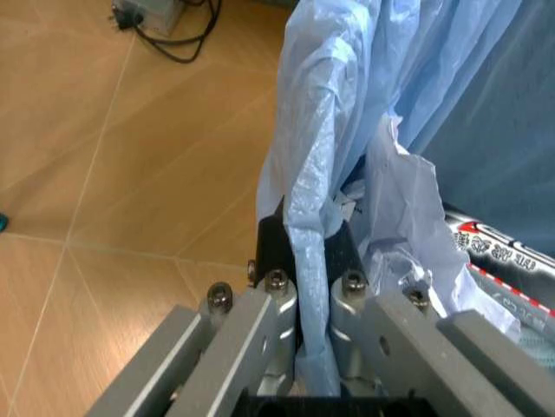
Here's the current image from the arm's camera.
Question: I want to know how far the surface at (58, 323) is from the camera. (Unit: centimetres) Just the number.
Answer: 47.7

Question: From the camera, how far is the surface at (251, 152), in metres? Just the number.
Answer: 0.650

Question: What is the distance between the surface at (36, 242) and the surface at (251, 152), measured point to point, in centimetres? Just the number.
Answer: 43.1

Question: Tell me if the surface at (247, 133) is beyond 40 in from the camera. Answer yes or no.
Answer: no

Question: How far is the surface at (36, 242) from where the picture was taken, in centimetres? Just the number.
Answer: 51.5

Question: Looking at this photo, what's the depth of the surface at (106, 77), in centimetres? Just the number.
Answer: 66.0

